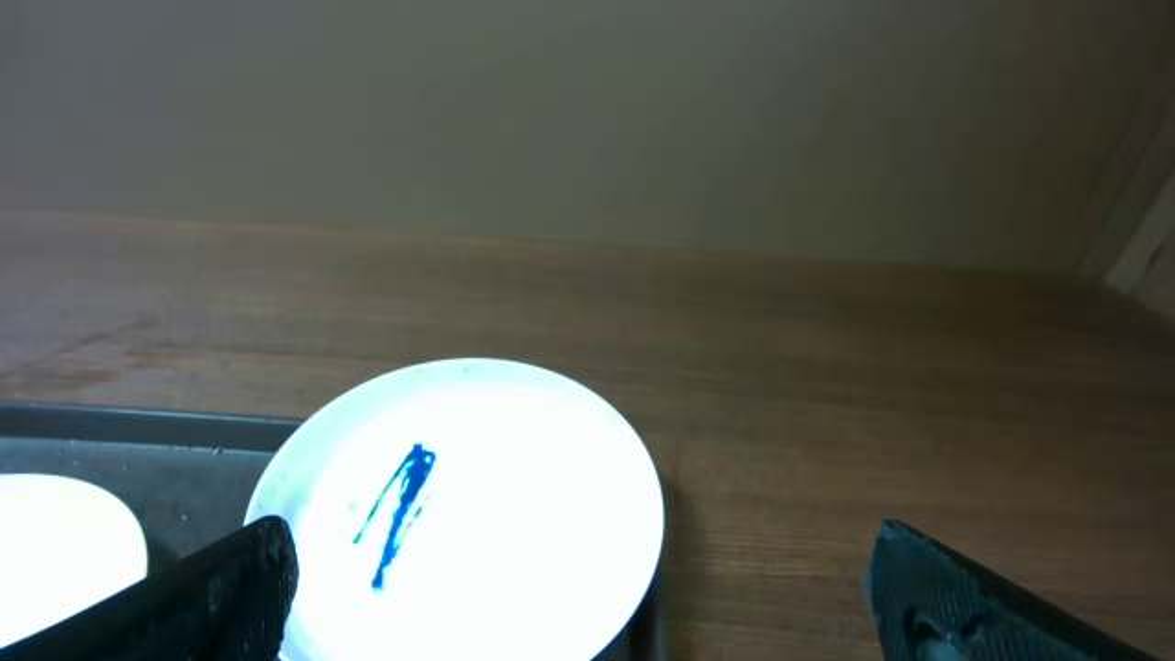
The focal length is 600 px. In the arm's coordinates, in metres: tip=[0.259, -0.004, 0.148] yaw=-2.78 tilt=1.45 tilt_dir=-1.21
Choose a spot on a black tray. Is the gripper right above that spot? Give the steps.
Black tray: at (173, 459)
Where the gripper would land: below the picture
Error right in the picture ~ -0.212 m
Error up in the picture ~ 0.171 m
Picture right, in the arm's axes = (cos(yaw), sin(yaw)) = (cos(-2.78), sin(-2.78)) = (-0.935, -0.354)
Picture up, in the arm's axes = (-sin(yaw), cos(yaw)) = (0.354, -0.935)
Move = error right * picture right + error up * picture up = -0.212 * (-0.935, -0.354) + 0.171 * (0.354, -0.935) = (0.259, -0.085) m
Target = tip + move = (0.259, -0.004) + (0.259, -0.085) = (0.518, -0.089) m
Length of the move = sqrt(0.259**2 + (-0.085)**2) = 0.273 m
Lined up (within 0.02 m)? 0.273 >= 0.02, so no
